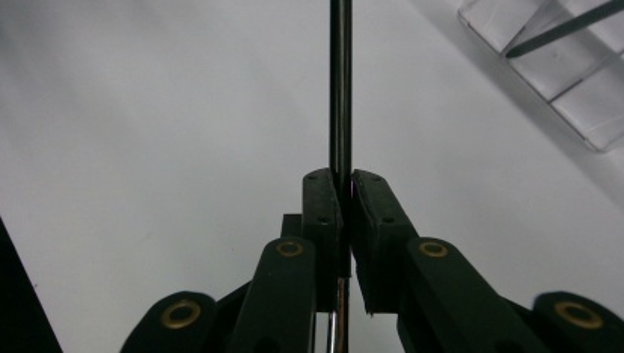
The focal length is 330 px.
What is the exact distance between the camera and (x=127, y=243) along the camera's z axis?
7.76 inches

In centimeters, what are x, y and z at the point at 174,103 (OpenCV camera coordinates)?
(-9.1, -4.9, 21.7)

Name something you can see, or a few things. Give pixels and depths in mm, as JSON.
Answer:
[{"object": "organizer", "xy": [575, 85], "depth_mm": 187}]

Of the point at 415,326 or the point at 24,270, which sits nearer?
the point at 415,326

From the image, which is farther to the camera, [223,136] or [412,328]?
[223,136]

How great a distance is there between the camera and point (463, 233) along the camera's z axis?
0.186 meters

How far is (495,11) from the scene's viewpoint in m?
0.201

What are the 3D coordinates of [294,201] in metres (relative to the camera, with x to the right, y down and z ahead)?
(-0.010, 0.015, 0.197)

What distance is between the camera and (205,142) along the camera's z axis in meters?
0.209

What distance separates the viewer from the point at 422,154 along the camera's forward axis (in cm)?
19.8

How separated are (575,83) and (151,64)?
266mm

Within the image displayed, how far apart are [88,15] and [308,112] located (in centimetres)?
18.0

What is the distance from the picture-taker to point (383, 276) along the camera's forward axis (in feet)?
0.243

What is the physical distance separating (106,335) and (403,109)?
0.220 m

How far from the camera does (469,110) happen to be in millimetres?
203

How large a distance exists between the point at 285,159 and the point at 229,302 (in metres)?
0.145

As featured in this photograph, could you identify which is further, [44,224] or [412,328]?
[44,224]

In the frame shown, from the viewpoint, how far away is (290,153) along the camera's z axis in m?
0.204
